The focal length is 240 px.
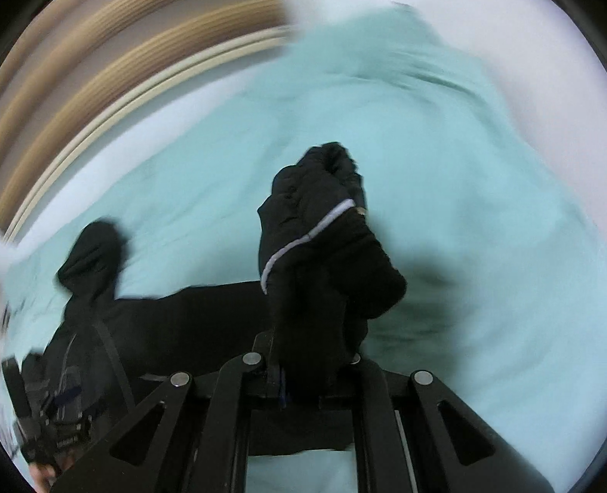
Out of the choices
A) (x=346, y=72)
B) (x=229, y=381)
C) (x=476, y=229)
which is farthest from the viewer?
(x=346, y=72)

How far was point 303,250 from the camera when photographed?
65 mm

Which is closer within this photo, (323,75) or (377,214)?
(377,214)

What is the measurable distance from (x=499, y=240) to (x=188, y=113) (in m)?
0.775

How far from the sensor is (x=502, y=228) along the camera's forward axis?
0.176m

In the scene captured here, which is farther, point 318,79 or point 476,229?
point 318,79

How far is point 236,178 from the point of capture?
411 mm

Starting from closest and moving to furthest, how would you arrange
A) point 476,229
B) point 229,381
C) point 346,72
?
point 229,381 < point 476,229 < point 346,72

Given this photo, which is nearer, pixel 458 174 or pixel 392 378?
pixel 392 378

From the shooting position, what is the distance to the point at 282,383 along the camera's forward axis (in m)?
0.068

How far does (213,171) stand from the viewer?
1.433 ft

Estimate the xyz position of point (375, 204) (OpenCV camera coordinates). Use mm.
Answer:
(82, -47, 256)

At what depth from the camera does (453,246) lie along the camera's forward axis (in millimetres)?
204

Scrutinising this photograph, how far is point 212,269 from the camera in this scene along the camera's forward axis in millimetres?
350

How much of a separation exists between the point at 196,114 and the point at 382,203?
634mm

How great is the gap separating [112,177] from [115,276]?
38.6 cm

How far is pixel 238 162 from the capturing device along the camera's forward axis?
0.424 metres

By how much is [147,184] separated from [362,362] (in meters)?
0.620

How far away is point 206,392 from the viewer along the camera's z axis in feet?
0.196

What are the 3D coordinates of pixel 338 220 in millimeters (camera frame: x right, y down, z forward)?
(9, -7, 62)

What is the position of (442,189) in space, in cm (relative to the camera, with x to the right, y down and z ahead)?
(15.3, -6.3, 22.1)

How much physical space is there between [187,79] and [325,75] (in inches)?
15.38

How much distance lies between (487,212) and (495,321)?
111mm
